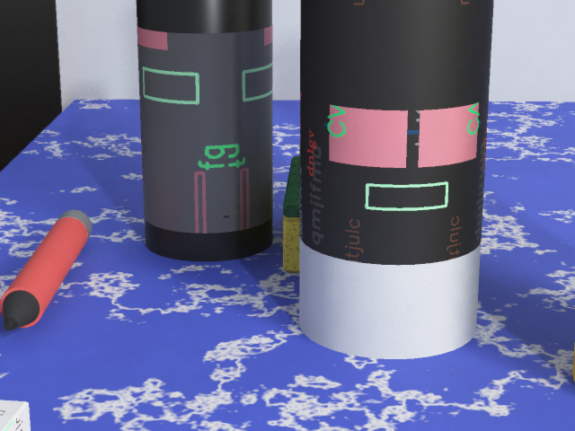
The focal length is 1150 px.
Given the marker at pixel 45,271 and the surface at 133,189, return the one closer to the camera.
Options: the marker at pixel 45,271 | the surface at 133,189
the marker at pixel 45,271
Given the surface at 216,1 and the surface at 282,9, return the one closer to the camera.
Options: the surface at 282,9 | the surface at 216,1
the surface at 216,1
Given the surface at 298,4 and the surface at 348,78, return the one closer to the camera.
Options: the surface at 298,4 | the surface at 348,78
the surface at 348,78
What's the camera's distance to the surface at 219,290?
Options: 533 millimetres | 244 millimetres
533 millimetres
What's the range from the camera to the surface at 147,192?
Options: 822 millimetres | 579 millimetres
579 millimetres
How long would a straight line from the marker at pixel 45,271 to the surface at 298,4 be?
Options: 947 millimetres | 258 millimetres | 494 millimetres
494 millimetres
